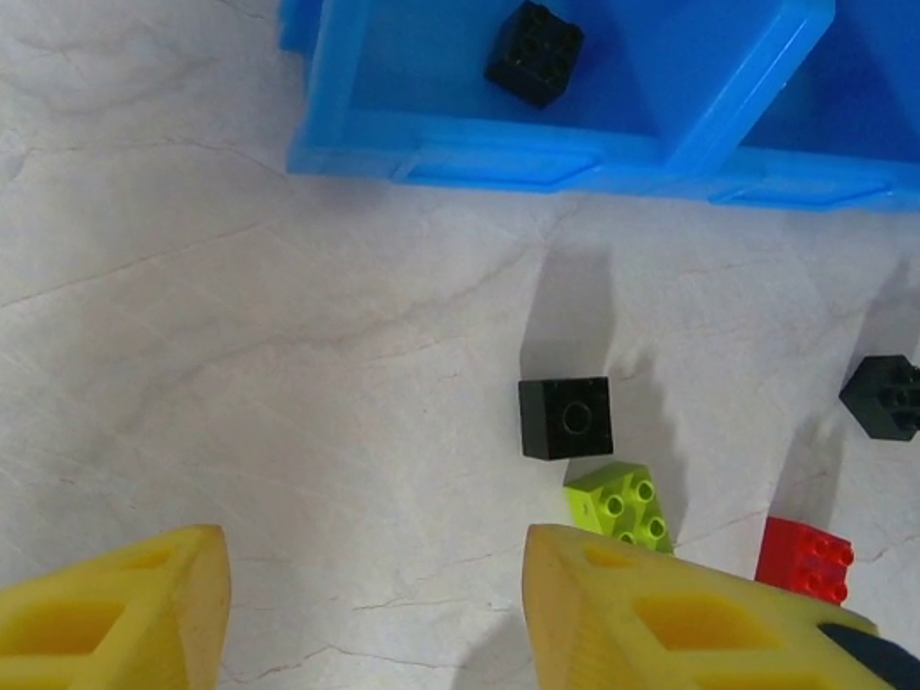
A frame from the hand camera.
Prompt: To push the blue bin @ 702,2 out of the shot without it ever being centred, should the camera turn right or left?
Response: left

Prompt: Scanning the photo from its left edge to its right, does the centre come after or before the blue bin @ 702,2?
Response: before

